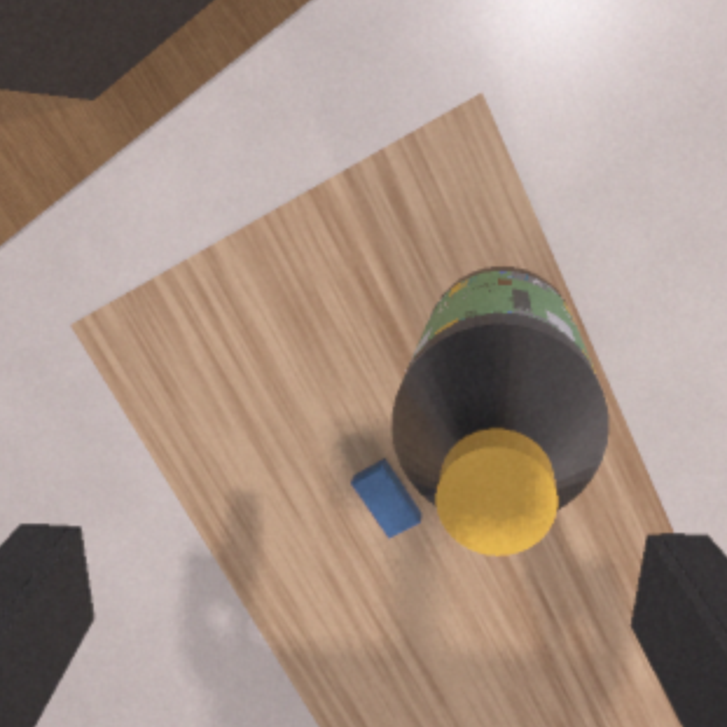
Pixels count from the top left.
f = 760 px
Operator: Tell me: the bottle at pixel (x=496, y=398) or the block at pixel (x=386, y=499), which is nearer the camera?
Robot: The bottle.
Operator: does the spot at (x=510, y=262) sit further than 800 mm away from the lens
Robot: No.
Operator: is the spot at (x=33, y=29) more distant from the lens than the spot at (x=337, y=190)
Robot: Yes.
